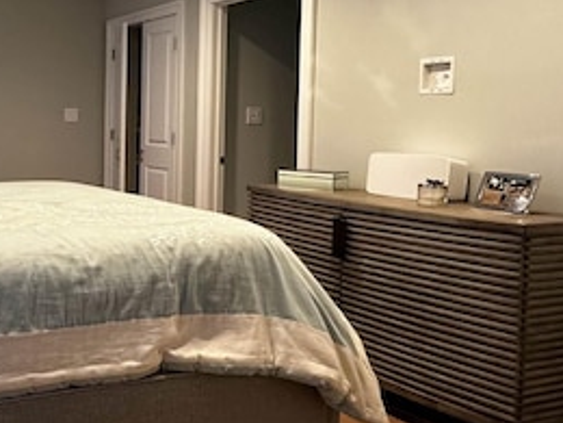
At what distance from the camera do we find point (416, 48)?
3.96 meters

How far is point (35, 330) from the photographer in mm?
1942

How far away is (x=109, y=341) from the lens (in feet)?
6.77

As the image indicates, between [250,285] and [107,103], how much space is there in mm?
5018

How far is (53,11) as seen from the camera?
6.79 m

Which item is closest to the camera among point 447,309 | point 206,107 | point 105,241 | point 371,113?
point 105,241

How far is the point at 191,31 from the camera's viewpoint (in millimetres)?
5718

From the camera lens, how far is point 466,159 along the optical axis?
3.67 m

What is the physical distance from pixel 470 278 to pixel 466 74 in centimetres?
103

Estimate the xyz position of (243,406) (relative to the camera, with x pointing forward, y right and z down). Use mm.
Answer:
(2298, -103, 531)

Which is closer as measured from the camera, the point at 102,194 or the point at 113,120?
the point at 102,194

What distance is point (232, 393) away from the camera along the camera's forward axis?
7.47ft

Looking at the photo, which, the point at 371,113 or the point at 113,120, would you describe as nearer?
the point at 371,113

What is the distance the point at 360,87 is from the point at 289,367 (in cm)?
227

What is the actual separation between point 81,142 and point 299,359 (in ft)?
16.6

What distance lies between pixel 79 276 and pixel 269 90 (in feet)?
13.6

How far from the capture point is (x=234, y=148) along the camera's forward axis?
585cm

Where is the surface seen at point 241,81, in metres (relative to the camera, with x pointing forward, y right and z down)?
(5.88, -0.28, -0.86)

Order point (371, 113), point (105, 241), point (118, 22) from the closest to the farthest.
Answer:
point (105, 241)
point (371, 113)
point (118, 22)

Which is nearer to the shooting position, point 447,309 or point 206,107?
point 447,309

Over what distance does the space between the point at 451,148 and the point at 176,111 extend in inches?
104

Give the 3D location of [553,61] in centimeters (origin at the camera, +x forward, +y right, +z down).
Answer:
(334, 96, -52)

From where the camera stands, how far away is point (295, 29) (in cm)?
627
